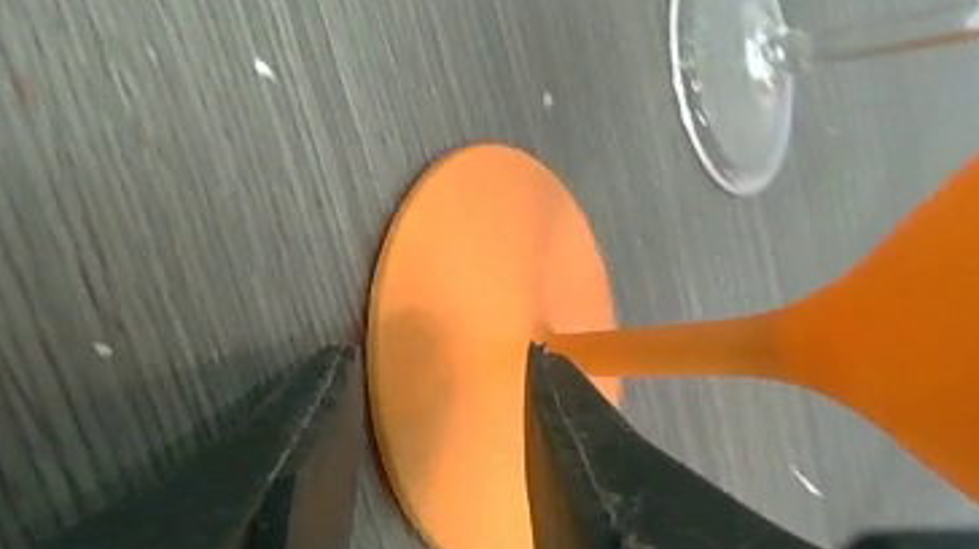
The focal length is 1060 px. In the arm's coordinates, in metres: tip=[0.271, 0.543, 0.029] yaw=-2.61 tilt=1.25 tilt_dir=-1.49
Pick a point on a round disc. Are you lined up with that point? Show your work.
Round disc: at (493, 262)
Where the gripper would land if lowered straight down: (435, 372)
Error right in the image ≈ 0.029 m
Error up in the image ≈ 0.019 m
Image right, in the arm's axes = (cos(yaw), sin(yaw)) = (cos(-2.61), sin(-2.61)) = (-0.862, -0.507)
Image up, in the arm's axes = (-sin(yaw), cos(yaw)) = (0.507, -0.862)
Move = error right × image right + error up × image up = 0.029 × (-0.862, -0.507) + 0.019 × (0.507, -0.862) = (-0.015, -0.031) m
New position = tip + move = (0.271, 0.543) + (-0.015, -0.031) = (0.256, 0.512) m
Distance to move = √((-0.015)² + (-0.031)²) = 0.034 m
Lined up (within 0.02 m)? 0.034 ≥ 0.02, so no
